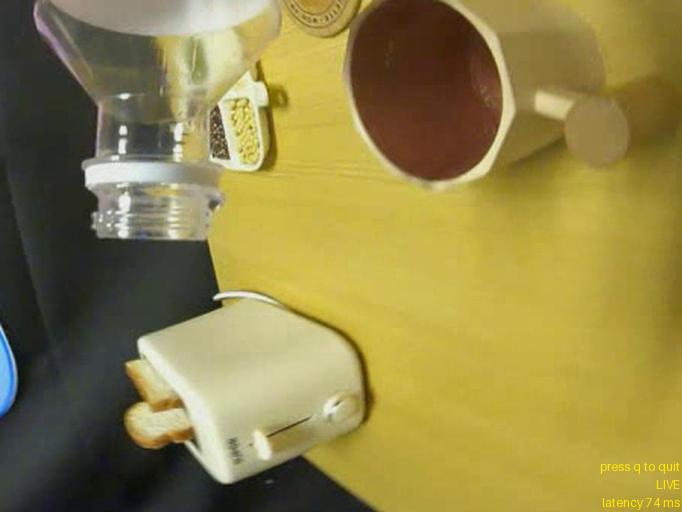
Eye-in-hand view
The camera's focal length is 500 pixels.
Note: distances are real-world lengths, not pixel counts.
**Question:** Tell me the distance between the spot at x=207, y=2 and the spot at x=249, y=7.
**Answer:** ~0.011 m

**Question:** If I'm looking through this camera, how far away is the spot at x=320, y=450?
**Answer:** ~0.701 m

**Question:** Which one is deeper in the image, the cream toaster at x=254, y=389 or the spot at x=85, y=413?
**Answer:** The spot at x=85, y=413

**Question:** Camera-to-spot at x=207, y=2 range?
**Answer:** ~0.086 m

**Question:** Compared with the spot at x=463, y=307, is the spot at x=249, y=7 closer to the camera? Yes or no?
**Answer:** Yes

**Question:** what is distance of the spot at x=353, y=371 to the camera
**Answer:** ~0.476 m

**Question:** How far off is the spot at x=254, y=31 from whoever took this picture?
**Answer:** ~0.099 m

